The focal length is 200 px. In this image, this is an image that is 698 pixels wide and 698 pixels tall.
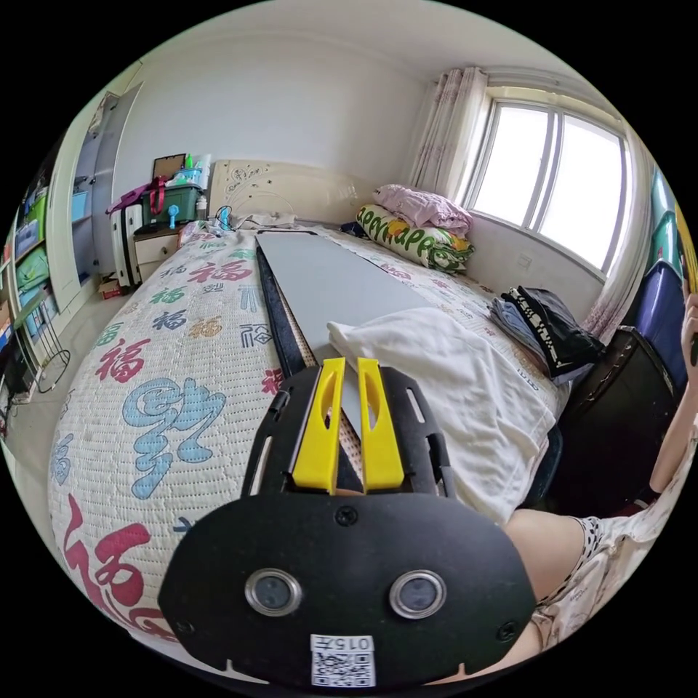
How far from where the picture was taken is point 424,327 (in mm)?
395

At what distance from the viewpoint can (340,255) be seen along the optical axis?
38.96 inches

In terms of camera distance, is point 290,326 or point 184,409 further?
point 290,326

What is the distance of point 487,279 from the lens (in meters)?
1.571

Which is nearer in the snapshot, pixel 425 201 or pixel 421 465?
pixel 421 465

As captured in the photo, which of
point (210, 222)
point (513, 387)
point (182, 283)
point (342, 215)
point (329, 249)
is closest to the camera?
point (513, 387)

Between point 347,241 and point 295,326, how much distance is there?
1.464m

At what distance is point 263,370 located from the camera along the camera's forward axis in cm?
33.7

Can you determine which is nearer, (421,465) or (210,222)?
(421,465)

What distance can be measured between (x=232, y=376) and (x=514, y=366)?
0.791 m

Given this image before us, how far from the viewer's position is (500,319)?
0.808 metres

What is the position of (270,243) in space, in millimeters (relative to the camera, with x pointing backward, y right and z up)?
(-1004, -452, 637)

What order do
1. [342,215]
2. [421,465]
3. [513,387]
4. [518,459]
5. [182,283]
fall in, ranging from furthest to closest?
[342,215] → [182,283] → [513,387] → [518,459] → [421,465]

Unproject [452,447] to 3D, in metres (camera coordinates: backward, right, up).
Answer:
(-0.248, 0.143, -0.127)

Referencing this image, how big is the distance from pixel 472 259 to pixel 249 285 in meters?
1.981

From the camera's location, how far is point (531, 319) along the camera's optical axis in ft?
2.121

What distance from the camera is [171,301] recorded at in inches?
17.06

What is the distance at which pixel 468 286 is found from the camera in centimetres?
140.8

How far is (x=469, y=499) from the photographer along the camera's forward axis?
0.190 metres

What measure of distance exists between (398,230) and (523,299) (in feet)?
4.006

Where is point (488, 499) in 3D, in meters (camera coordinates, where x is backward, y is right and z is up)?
(-0.181, 0.173, -0.179)

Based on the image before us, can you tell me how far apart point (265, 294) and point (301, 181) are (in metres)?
2.132

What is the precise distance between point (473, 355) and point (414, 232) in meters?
1.454
